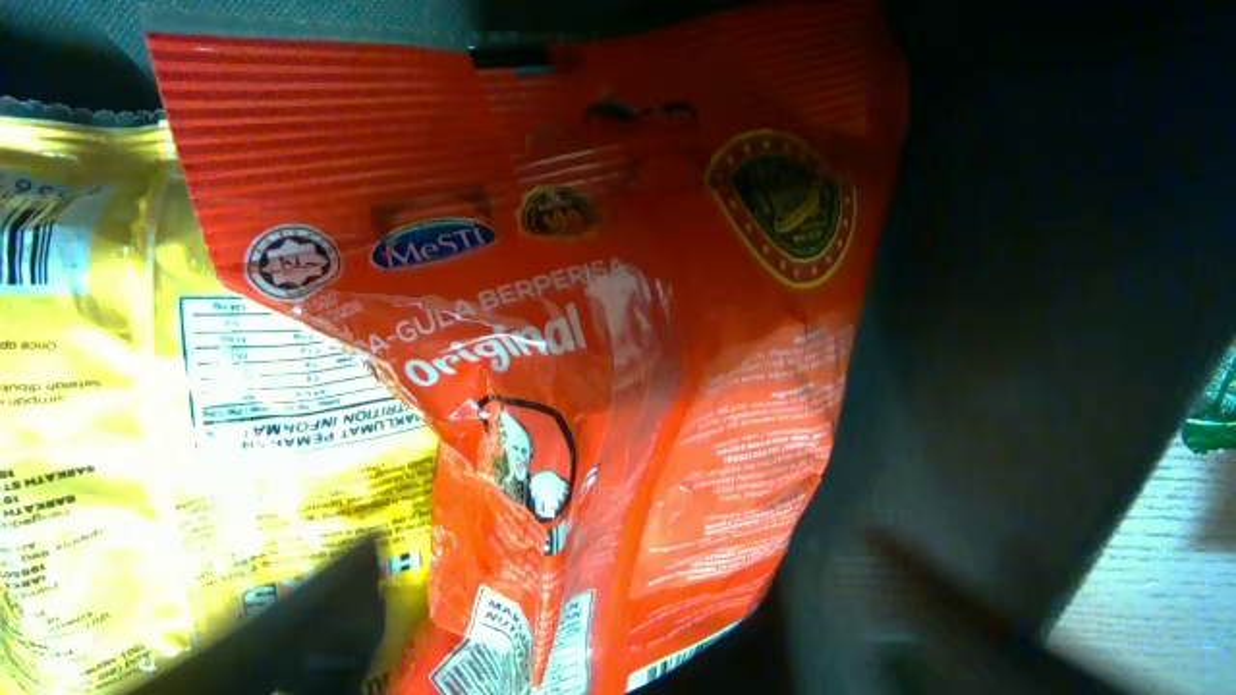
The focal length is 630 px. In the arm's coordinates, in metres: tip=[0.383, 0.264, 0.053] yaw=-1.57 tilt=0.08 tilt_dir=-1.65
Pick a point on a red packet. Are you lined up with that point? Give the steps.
Red packet: at (580, 329)
Where the gripper would land: (608, 546)
Offset right in the image ≈ -0.003 m
Offset up in the image ≈ 0.037 m
Image right, in the arm's axes = (cos(yaw), sin(yaw)) = (cos(-1.57), sin(-1.57)) = (0.001, -1.000)
Image up, in the arm's axes = (-sin(yaw), cos(yaw)) = (1.000, 0.001)
Move = offset right * image right + offset up * image up = -0.003 * (0.001, -1.000) + 0.037 * (1.000, 0.001) = (0.037, 0.003) m
Goal = tip + move = (0.383, 0.264) + (0.037, 0.003) = (0.420, 0.267) m
Distance to move = sqrt(0.037^2 + 0.003^2) = 0.037 m
Lined up (within 0.02 m)? 0.037 >= 0.02, so no
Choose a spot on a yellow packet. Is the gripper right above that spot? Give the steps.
Yellow packet: at (174, 406)
Where the gripper would land: (608, 546)
Offset right in the image ≈ -0.072 m
Offset up in the image ≈ 0.017 m
Image right, in the arm's axes = (cos(yaw), sin(yaw)) = (cos(-1.57), sin(-1.57)) = (0.001, -1.000)
Image up, in the arm's axes = (-sin(yaw), cos(yaw)) = (1.000, 0.001)
Move = offset right * image right + offset up * image up = -0.072 * (0.001, -1.000) + 0.017 * (1.000, 0.001) = (0.017, 0.072) m
Goal = tip + move = (0.383, 0.264) + (0.017, 0.072) = (0.400, 0.336) m
Distance to move = sqrt(0.017^2 + 0.072^2) = 0.074 m
Lined up (within 0.02 m)? 0.074 >= 0.02, so no
